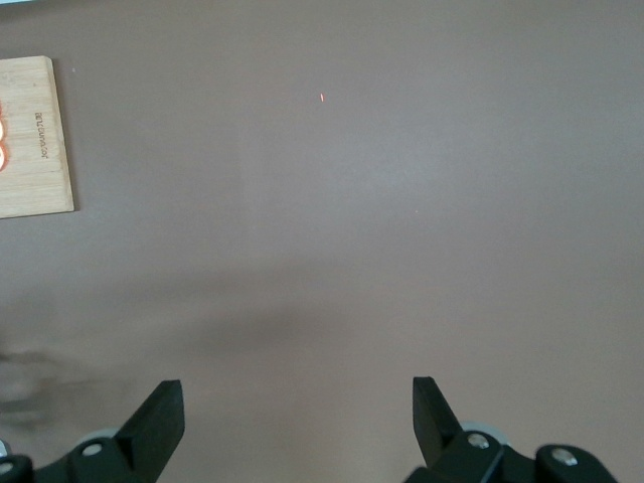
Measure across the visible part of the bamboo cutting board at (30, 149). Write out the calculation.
Real span ≈ 24.0 cm
Endpoints: (21, 59), (37, 213)
Span in the image = √((37 − 21)² + (213 − 59)²) = 155 px
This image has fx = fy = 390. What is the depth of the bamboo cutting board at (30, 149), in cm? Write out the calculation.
Depth = focal length × real span / span in the image = 390 × 24.0 / 155 = 60.4 cm
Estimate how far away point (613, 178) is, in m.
0.607
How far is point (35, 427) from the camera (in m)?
0.667
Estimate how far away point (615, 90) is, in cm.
59.5
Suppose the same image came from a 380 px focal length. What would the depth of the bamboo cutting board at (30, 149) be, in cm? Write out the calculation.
Depth = focal length × real span / span in the image = 380 × 24.0 / 155 = 58.8 cm
